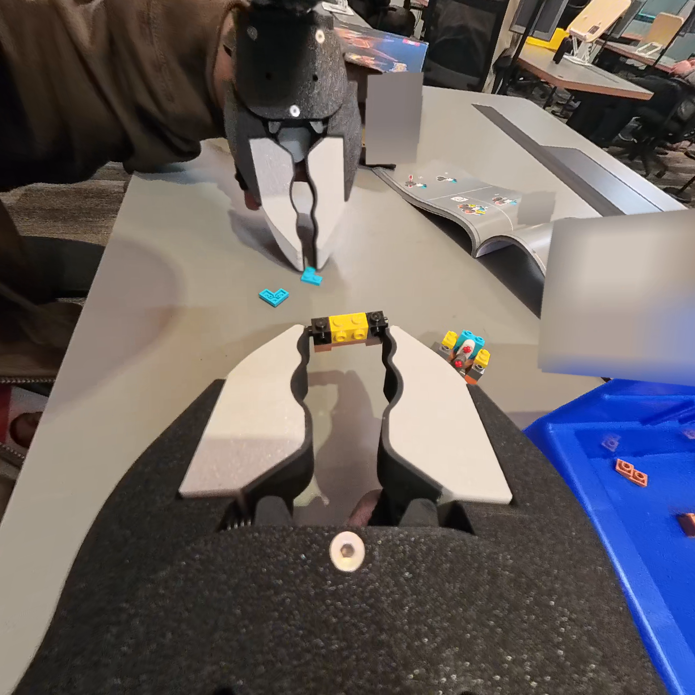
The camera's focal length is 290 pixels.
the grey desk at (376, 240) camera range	290mm
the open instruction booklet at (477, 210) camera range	309mm
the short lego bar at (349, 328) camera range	124mm
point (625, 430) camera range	149mm
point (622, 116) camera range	2732mm
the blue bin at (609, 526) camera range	115mm
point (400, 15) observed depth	3059mm
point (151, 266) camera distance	228mm
